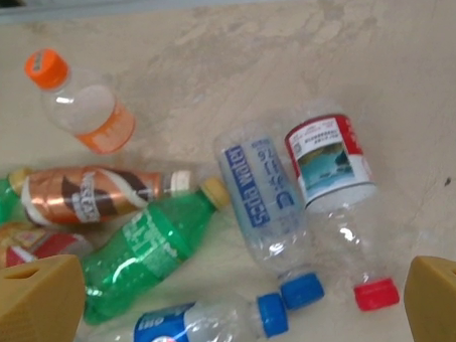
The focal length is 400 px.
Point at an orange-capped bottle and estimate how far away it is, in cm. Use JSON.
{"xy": [79, 103], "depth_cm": 35.1}
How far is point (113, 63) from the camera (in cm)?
53.9
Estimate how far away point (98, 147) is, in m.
0.392
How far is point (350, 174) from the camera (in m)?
0.313
